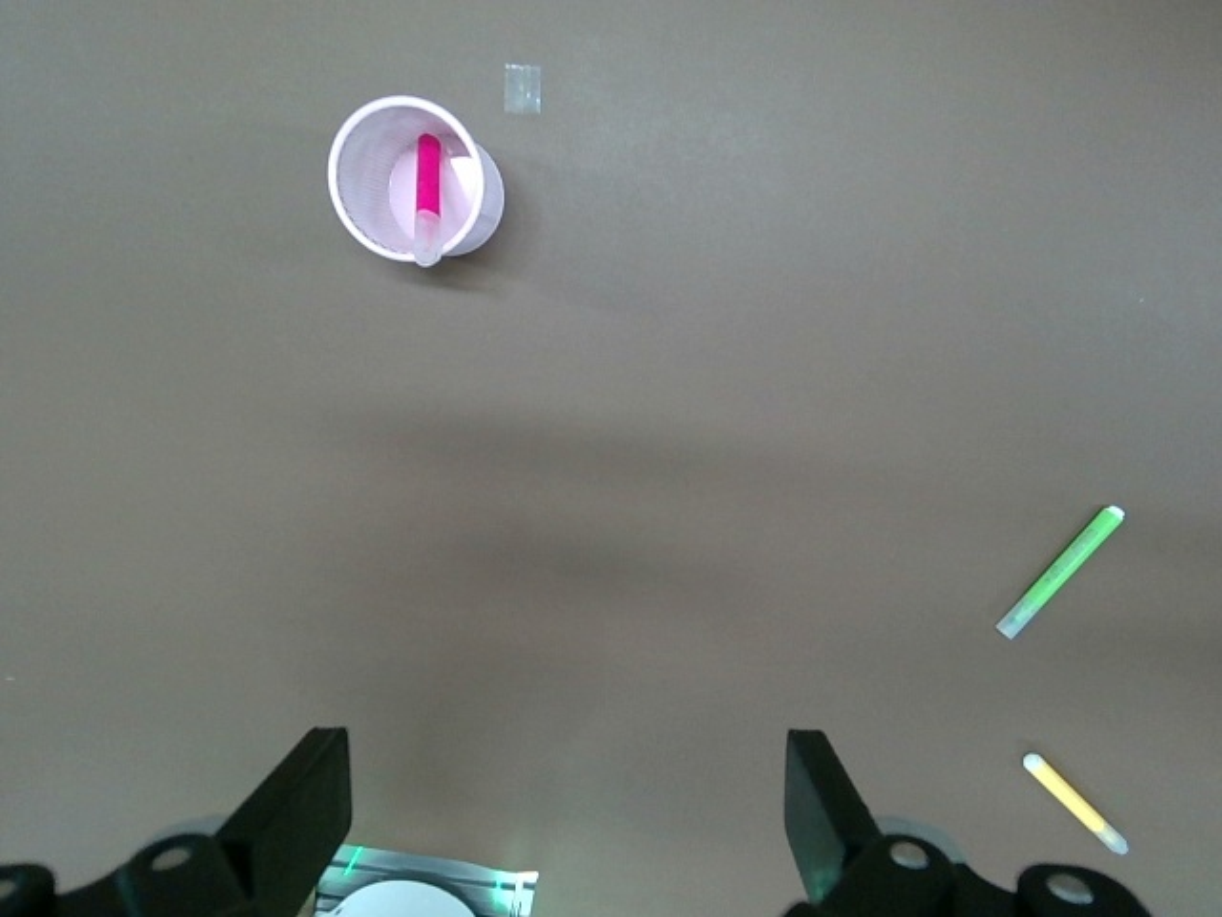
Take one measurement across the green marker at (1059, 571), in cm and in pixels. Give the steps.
Actual size ≈ 13.1 cm
Edge pixels: (1002, 634), (1117, 509)
Apparent size = √((1117 - 1002)² + (634 - 509)²) = 170 px
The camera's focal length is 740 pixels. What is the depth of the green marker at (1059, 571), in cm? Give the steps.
Distance from the camera = focal length × actual size / apparent size = 740 × 13.1 / 170 = 57.0 cm
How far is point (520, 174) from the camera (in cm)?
51.8
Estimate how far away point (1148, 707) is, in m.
0.624
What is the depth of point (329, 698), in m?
0.631
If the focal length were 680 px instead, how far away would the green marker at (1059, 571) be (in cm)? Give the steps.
Distance from the camera = focal length × actual size / apparent size = 680 × 13.1 / 170 = 52.4 cm
